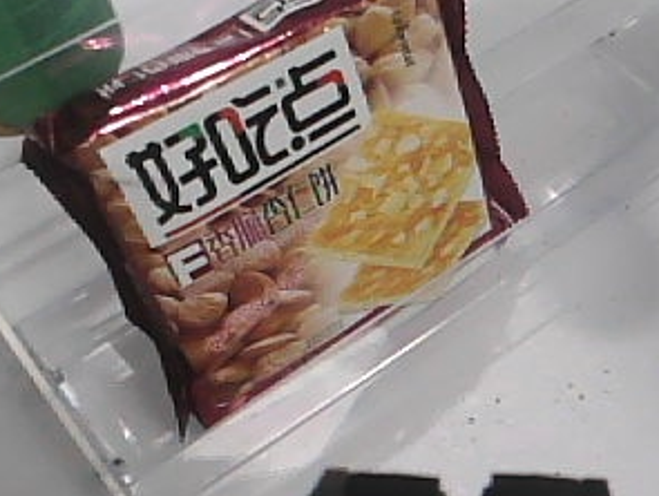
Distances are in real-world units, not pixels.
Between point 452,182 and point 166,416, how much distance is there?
0.431 feet

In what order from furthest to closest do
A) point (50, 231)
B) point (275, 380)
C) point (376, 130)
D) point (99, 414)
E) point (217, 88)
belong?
point (50, 231) → point (99, 414) → point (275, 380) → point (376, 130) → point (217, 88)

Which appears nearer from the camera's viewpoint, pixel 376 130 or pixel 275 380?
pixel 376 130

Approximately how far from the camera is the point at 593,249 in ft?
1.375

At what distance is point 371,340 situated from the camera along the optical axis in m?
0.405

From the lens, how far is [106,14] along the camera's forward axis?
34.1 cm

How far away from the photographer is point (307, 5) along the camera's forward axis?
33.4cm

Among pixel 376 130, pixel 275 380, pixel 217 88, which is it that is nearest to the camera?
pixel 217 88

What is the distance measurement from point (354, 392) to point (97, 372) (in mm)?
94

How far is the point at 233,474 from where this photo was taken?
1.250 feet

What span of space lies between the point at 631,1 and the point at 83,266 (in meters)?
0.268

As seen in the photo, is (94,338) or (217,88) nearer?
(217,88)

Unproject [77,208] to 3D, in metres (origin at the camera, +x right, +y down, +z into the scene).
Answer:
(-0.070, -0.011, 0.320)

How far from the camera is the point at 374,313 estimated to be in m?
0.384

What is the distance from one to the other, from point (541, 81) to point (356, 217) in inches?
6.10

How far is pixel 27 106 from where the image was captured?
1.088ft

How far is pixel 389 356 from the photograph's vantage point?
40.0 centimetres

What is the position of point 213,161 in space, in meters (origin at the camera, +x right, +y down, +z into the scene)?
(-0.033, -0.025, 0.325)

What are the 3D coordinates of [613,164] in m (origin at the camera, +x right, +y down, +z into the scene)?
(0.116, -0.035, 0.443)

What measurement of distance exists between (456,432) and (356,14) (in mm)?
147

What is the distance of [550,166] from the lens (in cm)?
44.6

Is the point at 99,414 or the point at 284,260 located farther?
the point at 99,414

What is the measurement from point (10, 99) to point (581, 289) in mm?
209
